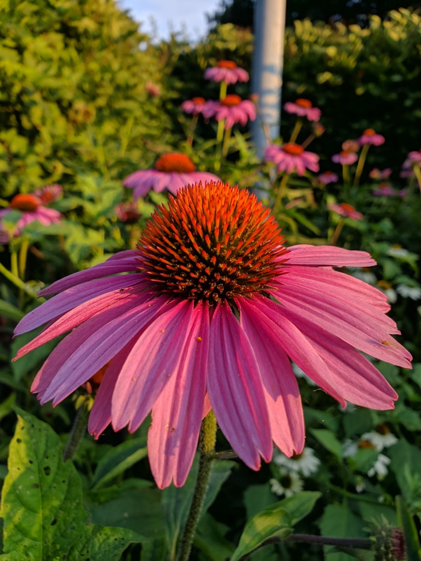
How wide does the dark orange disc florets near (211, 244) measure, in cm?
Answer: 3.4
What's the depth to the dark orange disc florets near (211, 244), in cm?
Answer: 15.5
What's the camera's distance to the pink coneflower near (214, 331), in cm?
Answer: 13.4
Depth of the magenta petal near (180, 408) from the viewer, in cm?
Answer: 12.1
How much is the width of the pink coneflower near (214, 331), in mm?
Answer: 92
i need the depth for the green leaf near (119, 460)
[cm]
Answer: 19.9
